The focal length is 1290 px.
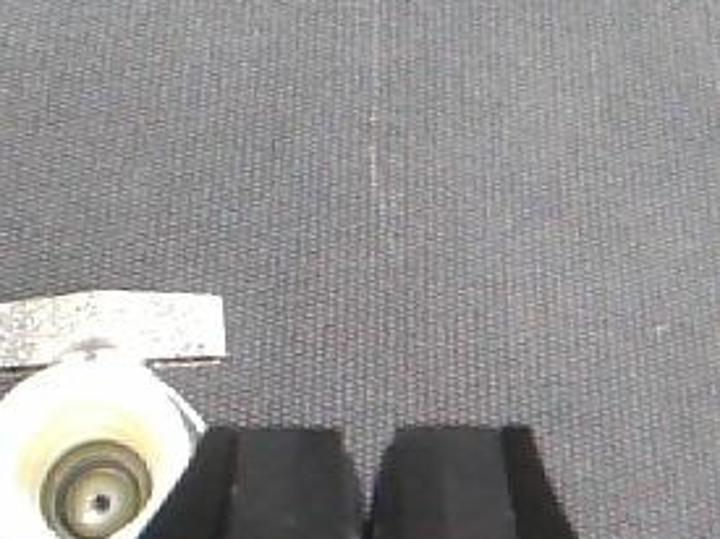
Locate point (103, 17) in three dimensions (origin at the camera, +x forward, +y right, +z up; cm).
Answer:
(34.3, -6.9, 6.8)

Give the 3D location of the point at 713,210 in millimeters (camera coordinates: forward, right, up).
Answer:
(342, 93, 16)

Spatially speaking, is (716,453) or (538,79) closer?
(716,453)

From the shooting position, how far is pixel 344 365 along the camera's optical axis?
0.319 meters

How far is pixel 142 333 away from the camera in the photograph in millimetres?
261

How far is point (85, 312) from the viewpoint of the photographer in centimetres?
26.3

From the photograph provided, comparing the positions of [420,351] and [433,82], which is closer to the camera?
[420,351]

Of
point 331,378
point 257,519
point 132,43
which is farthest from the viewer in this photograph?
point 132,43

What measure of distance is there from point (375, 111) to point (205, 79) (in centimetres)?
4.6

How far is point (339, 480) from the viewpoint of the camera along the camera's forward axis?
0.324ft

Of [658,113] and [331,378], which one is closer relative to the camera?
[331,378]

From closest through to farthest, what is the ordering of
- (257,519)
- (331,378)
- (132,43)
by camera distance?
(257,519) < (331,378) < (132,43)

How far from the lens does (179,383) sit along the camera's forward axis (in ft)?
1.025

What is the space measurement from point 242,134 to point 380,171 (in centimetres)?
3.8

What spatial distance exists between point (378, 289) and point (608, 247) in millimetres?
61

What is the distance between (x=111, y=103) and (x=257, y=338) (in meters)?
0.074

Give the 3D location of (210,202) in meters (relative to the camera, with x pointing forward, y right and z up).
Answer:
(0.329, -0.038, 0.017)

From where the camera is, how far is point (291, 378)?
0.316 metres

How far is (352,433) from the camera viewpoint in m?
0.313

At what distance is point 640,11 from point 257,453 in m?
0.286

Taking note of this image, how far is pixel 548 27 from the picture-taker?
1.164ft

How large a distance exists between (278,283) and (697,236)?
0.361 feet

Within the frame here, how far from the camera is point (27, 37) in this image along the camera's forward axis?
1.112 ft
